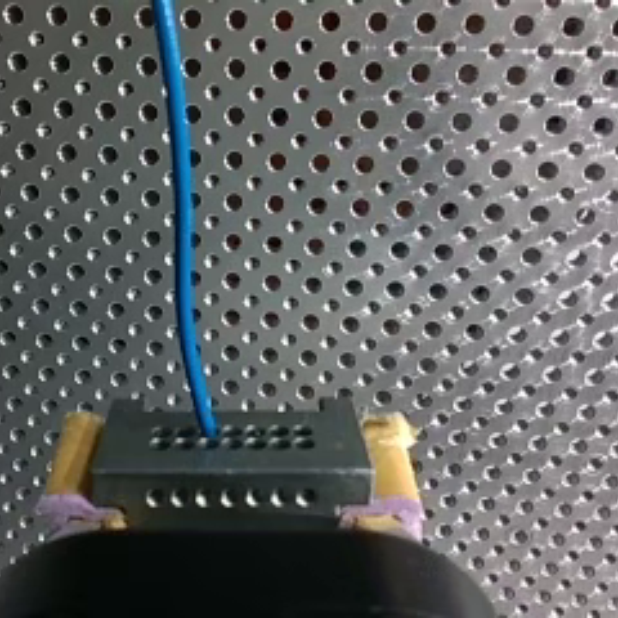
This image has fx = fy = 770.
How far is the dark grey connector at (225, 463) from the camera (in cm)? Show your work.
Real size ≈ 4.1 cm
Endpoints: (91, 463), (369, 463)
Size in the image = 369 - 91 = 278 px
Depth = focal length * real size / size in the image = 770 * 4.1 / 278 = 11.4 cm
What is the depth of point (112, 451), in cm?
11.7
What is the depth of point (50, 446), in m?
0.44
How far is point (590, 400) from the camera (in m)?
0.39
